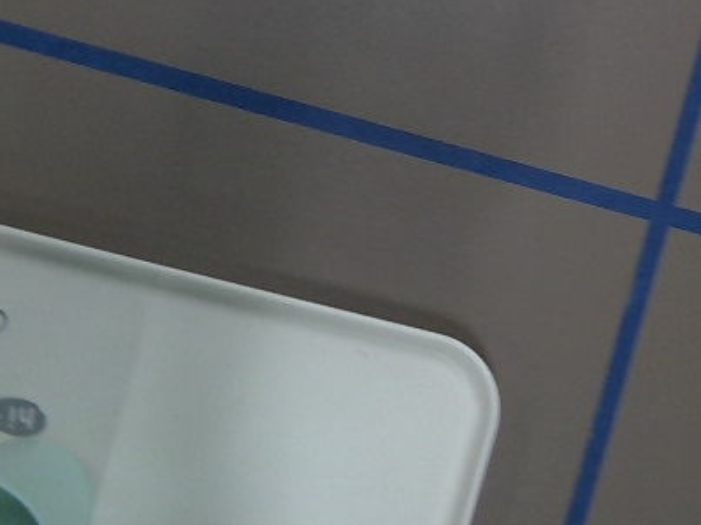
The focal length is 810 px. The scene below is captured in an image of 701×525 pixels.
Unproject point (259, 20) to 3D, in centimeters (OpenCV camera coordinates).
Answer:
(-4.1, -11.0, 36.2)

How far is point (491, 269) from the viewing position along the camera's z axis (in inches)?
14.69

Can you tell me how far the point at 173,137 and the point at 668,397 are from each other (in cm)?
25.9

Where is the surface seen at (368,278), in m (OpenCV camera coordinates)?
(0.008, 0.007, 0.370)

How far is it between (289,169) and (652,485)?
8.86 inches

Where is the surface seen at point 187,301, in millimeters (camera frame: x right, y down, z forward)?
(-72, 17, 361)

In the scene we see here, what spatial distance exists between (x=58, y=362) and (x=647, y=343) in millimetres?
267

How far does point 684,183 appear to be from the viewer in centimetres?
37.8

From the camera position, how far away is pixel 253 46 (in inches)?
14.28

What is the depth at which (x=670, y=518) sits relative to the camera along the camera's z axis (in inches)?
15.09

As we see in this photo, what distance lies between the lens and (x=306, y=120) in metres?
0.365

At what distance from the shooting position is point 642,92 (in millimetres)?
375

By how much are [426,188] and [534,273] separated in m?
0.064

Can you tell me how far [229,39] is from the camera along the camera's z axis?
36.2 centimetres

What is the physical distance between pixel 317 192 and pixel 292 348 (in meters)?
0.071

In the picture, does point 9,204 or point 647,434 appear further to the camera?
point 647,434

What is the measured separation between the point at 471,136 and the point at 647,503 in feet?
0.626

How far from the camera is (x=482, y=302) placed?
37.3 cm

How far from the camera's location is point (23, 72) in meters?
0.356
